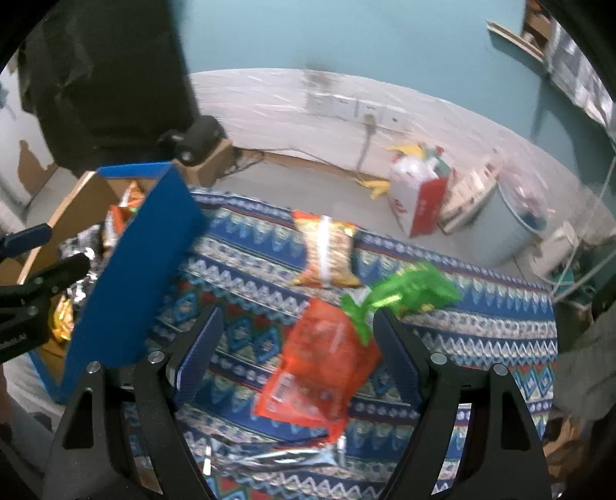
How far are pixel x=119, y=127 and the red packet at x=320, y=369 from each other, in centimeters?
87 cm
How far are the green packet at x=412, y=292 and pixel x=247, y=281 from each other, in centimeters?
19 cm
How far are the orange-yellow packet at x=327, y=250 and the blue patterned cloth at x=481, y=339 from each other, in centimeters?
25 cm
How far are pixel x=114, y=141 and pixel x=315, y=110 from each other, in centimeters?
70 cm
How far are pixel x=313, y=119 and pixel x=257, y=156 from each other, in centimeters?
33 cm
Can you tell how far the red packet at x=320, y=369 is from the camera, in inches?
8 in
